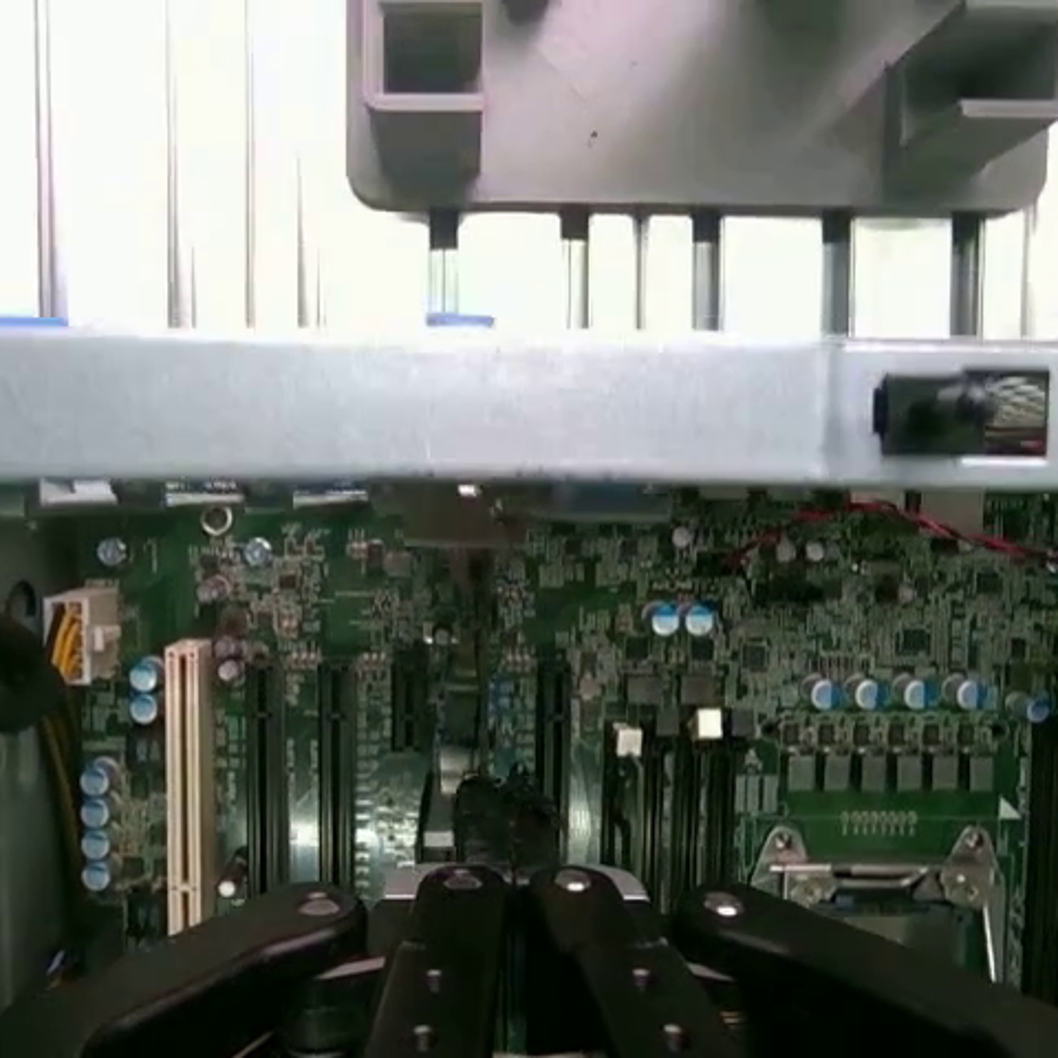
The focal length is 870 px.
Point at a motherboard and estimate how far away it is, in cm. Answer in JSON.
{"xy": [787, 693], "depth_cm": 24.8}
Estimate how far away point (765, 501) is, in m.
0.243
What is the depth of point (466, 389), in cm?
9.5
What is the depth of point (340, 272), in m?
0.259
